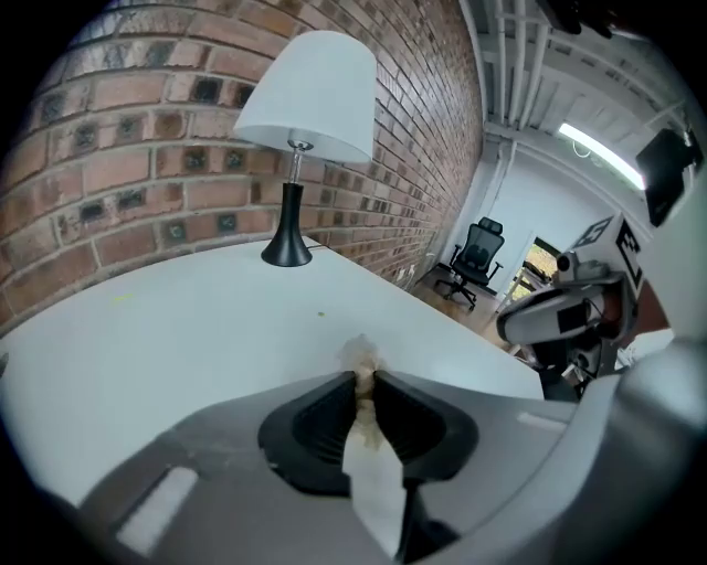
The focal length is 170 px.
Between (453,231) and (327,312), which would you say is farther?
(453,231)

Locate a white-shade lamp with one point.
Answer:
(303, 99)

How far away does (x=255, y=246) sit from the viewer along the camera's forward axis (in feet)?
1.028

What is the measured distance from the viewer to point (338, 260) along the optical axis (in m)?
0.349

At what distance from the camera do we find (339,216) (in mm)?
507

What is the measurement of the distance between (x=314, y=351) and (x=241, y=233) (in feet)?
1.009

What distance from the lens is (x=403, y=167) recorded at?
62.3 centimetres

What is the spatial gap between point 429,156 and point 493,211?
2.399 meters

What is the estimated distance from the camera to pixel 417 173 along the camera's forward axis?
733 mm

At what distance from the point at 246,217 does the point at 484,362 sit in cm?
49.5

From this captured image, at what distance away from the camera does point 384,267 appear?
3.294ft

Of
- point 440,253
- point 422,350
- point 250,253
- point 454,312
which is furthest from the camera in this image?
point 440,253

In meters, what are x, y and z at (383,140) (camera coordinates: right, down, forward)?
(0.088, -0.511, 0.457)

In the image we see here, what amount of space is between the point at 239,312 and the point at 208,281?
8.8cm

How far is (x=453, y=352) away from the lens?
0.653 ft

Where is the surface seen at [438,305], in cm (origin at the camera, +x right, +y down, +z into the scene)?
(93.4, 19.0, 184.2)

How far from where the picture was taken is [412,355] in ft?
0.594

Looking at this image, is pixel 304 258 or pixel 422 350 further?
pixel 304 258
